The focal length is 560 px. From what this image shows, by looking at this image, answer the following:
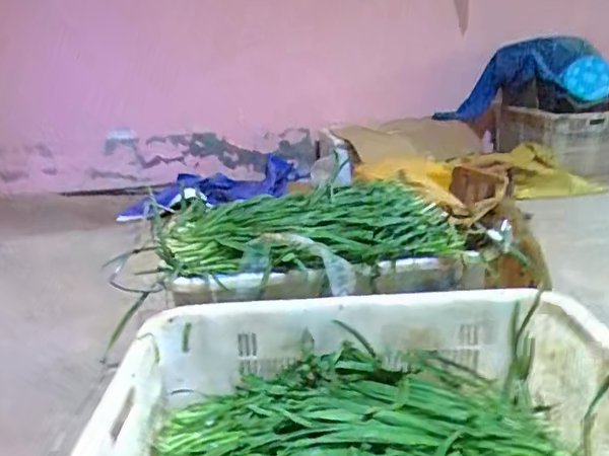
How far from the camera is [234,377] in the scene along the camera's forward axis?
1032 mm

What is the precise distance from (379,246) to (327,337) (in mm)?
229

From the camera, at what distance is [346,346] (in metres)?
0.969

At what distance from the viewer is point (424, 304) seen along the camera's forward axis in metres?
0.944

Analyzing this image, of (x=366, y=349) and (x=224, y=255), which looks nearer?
(x=366, y=349)

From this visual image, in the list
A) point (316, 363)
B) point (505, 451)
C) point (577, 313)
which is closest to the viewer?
point (505, 451)

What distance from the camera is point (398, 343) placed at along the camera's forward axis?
965 millimetres

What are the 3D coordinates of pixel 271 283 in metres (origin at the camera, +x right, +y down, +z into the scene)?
(-0.064, 0.107, 1.094)

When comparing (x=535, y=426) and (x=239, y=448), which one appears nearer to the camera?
(x=239, y=448)

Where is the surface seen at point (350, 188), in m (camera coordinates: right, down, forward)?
(0.106, -0.089, 1.288)

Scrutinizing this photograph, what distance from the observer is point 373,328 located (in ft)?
3.161

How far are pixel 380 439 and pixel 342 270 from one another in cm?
37.5

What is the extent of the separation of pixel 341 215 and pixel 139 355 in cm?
51.5

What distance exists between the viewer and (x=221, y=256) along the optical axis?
1131mm

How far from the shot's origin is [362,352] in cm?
97.2

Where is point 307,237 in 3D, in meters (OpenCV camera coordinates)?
(0.005, 0.018, 1.075)

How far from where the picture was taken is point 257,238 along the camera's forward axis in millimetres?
1105

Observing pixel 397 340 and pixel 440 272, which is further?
pixel 440 272

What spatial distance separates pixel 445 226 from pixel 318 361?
400 mm

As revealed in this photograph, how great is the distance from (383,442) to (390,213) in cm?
52.4

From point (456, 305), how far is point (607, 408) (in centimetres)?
26.0

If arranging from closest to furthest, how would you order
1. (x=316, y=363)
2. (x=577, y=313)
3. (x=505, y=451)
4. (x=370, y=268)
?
(x=505, y=451) → (x=577, y=313) → (x=316, y=363) → (x=370, y=268)

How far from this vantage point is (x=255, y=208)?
1.290 meters
